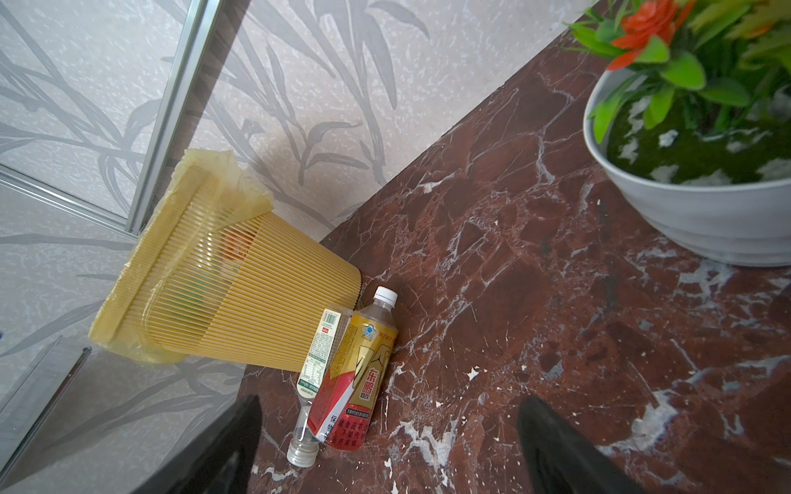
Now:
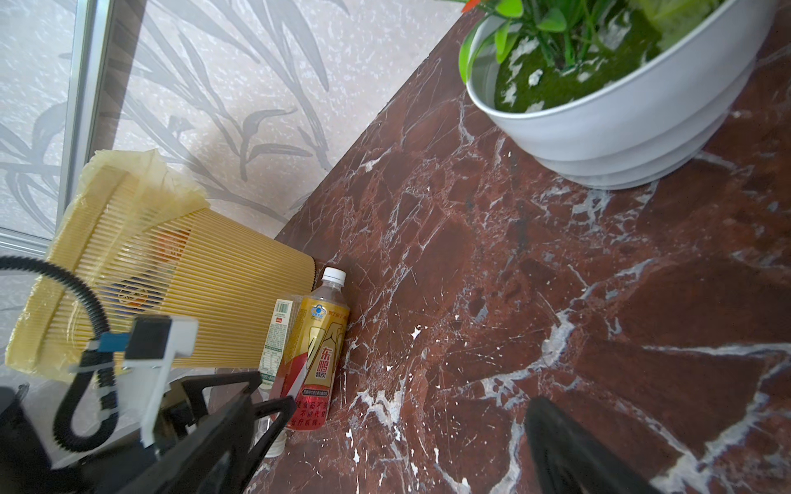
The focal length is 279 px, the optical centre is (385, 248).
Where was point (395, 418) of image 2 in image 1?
[442, 460]
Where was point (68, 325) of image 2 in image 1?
[144, 309]
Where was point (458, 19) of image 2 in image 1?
[541, 51]
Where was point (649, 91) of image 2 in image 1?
out of view
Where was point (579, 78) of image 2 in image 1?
[728, 147]
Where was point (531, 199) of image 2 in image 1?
[624, 256]
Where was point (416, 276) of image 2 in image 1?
[476, 312]
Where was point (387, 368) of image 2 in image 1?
[436, 404]
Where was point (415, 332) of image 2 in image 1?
[472, 373]
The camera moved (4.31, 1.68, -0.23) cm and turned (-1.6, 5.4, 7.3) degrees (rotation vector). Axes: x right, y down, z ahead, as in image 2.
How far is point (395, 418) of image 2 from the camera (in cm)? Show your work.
In image 1: (442, 460)
Lens distortion: small, but non-square pixels can throw off triangulation
Depth by eye ≈ 27.9 cm
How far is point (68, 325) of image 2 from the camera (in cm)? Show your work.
In image 1: (144, 309)
Lens distortion: small
Corrected for the turn = (144, 309) rotated by (1.6, -5.4, -7.3) degrees = (107, 340)
Disparity in x = 107 - 68 = 39 px
Pixels from centre = 107 - 385 = -278 px
Depth = (focal length * move right - pixels from centre * move ahead) / disparity = (279 * 4.31 - (-278) * (-0.23)) / 39 = (1202.49 - 63.94) / 39 = 1138.55 / 39 = 29.2 cm
